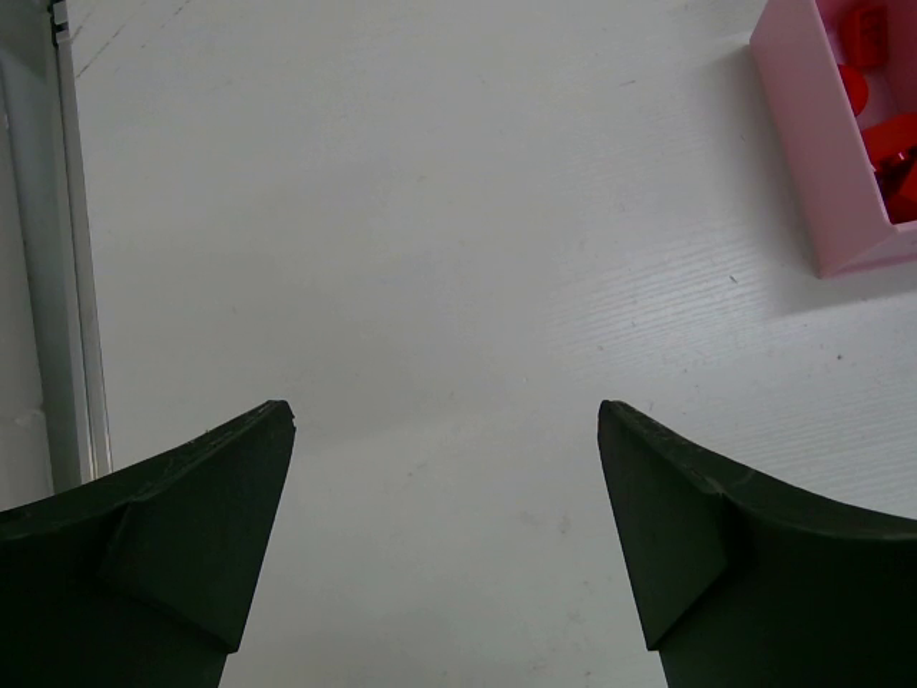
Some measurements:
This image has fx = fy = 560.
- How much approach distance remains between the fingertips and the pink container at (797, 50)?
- Approx. 24.2 cm.
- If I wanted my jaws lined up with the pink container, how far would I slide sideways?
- 19.3 cm to the right.
